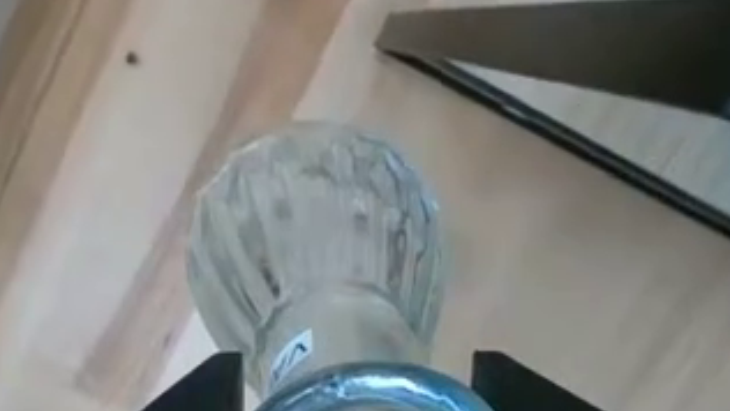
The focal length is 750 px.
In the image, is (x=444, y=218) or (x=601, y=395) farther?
(x=601, y=395)

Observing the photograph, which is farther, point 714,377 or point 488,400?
point 714,377

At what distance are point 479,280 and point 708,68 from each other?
0.19 m

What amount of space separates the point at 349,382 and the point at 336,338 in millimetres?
20

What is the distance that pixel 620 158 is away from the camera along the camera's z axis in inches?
8.20

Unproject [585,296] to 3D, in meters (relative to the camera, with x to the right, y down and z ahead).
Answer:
(0.075, 0.032, 0.261)

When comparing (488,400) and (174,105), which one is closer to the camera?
(488,400)

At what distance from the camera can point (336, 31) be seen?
0.23m

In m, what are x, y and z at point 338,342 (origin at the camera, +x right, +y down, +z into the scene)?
(-0.004, 0.018, 0.099)

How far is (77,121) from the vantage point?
22.2 cm

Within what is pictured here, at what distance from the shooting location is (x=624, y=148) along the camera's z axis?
0.20m

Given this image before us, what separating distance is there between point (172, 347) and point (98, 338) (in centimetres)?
2.4

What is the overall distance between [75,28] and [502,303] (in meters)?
0.16

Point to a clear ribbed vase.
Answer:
(317,255)

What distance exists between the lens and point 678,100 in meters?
0.07

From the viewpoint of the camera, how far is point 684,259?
264mm

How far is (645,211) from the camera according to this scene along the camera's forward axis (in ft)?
0.85

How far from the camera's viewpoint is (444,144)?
0.24 meters
